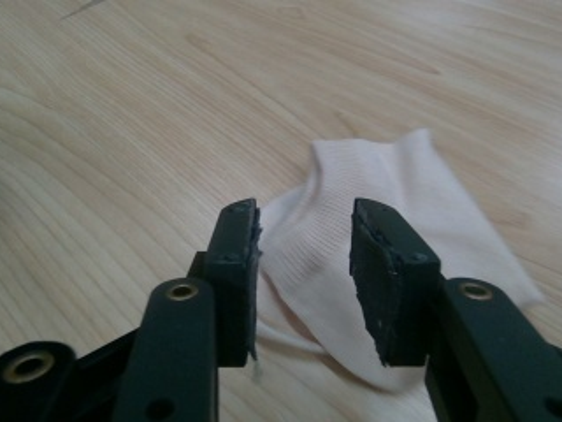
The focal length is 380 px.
**In terms of distance to the camera, which is greater: the surface at 280,183 or the crumpled sock near 452,218?**
surface at 280,183

**I'd like to know the distance between the crumpled sock near 452,218 and the surface at 281,361. (in inches) Just the number.**
3.1

**Nearer to camera: the surface at 262,111, or the surface at 350,352?**
surface at 350,352

**please estimate depth for the surface at 339,296
(in inches) Just the number.**
5.0

